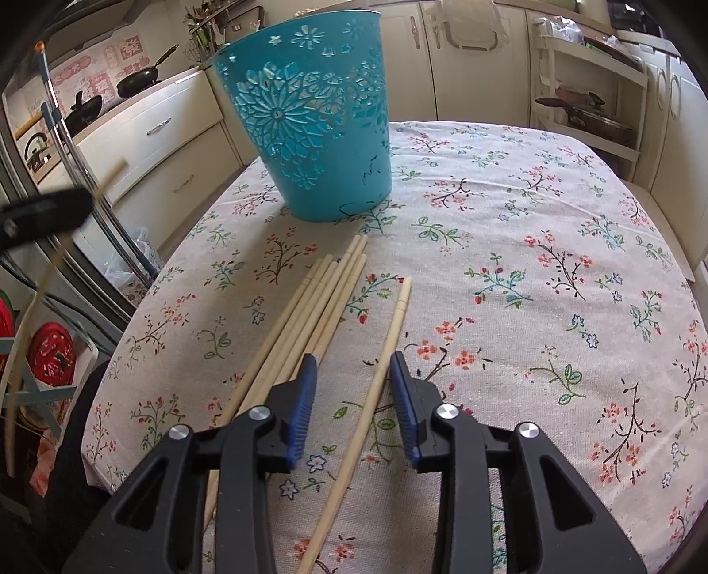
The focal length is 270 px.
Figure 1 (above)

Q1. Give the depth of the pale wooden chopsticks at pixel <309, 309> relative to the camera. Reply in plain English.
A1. 159 millimetres or so.

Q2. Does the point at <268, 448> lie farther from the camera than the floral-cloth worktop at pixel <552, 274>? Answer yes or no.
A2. No

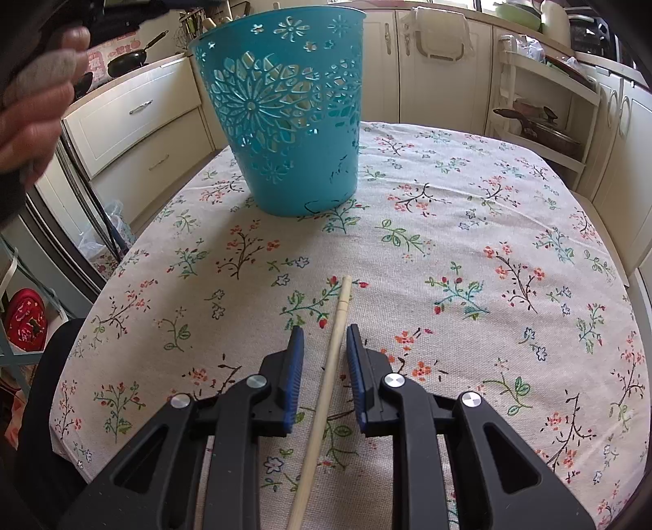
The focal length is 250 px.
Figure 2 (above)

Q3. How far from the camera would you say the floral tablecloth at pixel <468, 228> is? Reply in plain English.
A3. Roughly 170 millimetres.

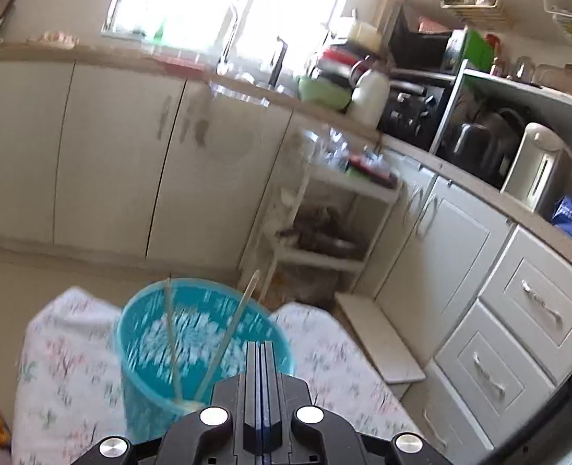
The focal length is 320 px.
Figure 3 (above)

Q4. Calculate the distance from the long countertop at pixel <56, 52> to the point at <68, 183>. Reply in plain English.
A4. About 451 millimetres apart.

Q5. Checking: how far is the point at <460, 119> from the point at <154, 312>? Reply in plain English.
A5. Approximately 1294 millimetres.

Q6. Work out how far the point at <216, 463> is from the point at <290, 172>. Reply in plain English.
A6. Approximately 1013 millimetres.

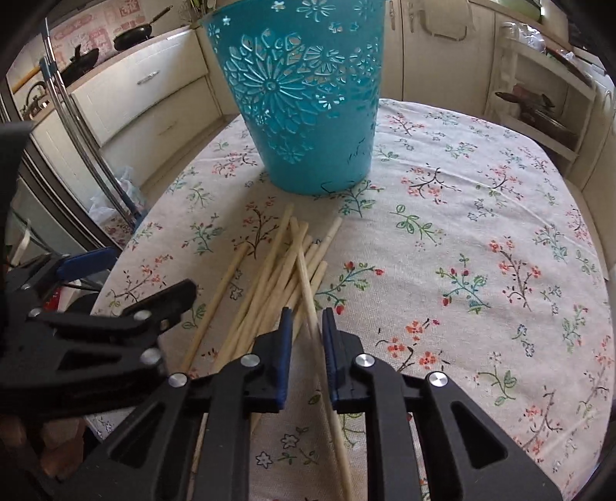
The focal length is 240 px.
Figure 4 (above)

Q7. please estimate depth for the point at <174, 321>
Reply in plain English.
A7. Roughly 101 millimetres.

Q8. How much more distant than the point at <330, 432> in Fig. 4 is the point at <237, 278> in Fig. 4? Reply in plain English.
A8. It's 60 millimetres farther away.

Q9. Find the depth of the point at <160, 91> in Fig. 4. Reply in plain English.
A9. About 793 millimetres from the camera.

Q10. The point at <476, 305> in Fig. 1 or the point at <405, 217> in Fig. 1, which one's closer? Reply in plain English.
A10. Should be the point at <476, 305> in Fig. 1.

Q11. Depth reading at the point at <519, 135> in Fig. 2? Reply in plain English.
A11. I'd estimate 528 millimetres.

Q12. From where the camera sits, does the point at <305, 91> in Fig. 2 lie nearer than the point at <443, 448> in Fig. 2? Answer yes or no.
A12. No

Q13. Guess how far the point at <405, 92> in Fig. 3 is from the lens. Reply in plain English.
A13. That's 1269 millimetres.

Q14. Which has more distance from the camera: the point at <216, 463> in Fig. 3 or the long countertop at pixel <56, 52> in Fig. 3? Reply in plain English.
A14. The long countertop at pixel <56, 52> in Fig. 3.

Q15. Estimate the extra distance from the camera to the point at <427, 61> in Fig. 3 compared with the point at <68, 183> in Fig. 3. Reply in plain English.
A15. Around 373 millimetres deeper.

